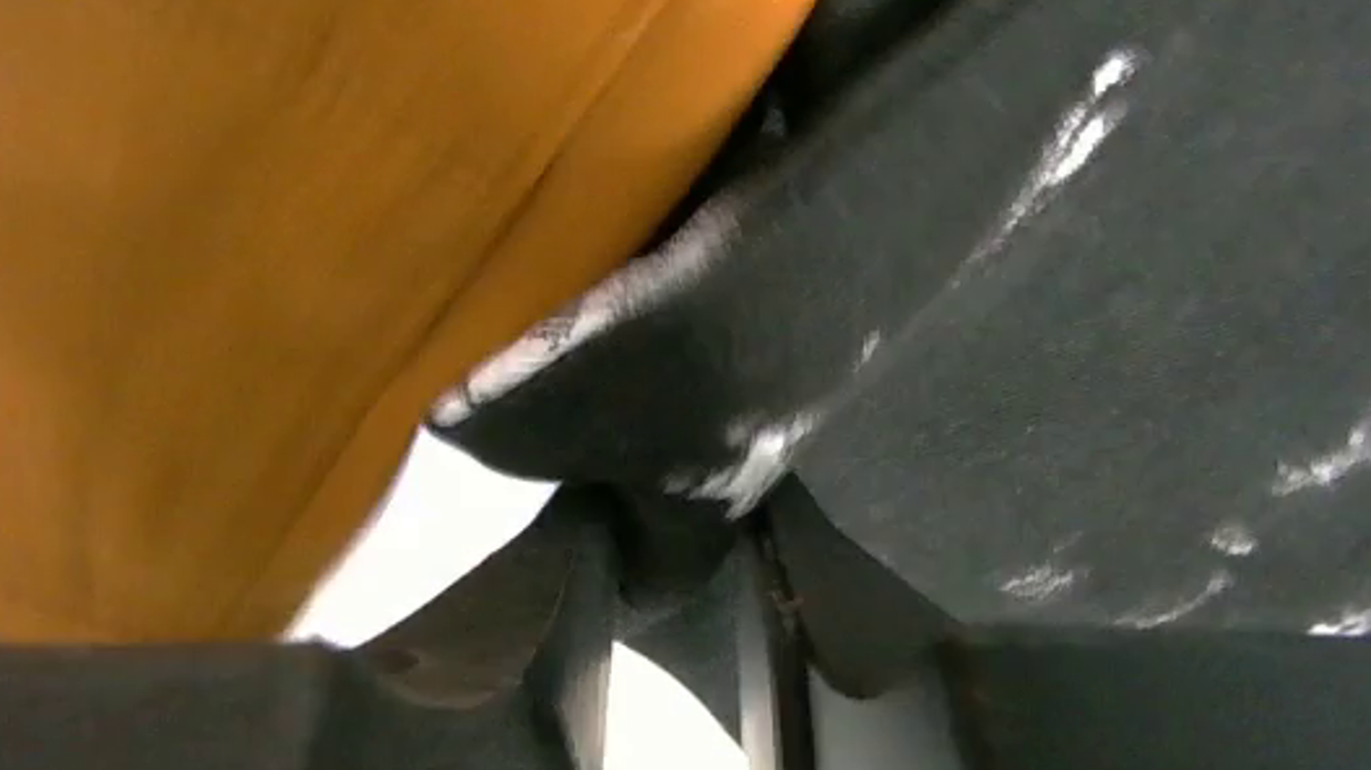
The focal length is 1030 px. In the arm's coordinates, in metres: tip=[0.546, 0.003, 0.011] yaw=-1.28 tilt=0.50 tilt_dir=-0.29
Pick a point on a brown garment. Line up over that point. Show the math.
Brown garment: pixel (295, 24)
Where the gripper would land: (667, 466)
Error right in the picture ≈ -0.042 m
Error up in the picture ≈ 0.066 m
Picture right, in the arm's axes = (cos(yaw), sin(yaw)) = (cos(-1.28), sin(-1.28)) = (0.287, -0.958)
Picture up, in the arm's axes = (-sin(yaw), cos(yaw)) = (0.958, 0.287)
Move = error right × picture right + error up × picture up = -0.042 × (0.287, -0.958) + 0.066 × (0.958, 0.287) = (0.051, 0.059) m
Target = tip + move = (0.546, 0.003) + (0.051, 0.059) = (0.597, 0.062) m
Distance to move = √(0.051² + 0.059²) = 0.078 m
Already lined up (within 0.02 m)? 0.078 ≥ 0.02, so no
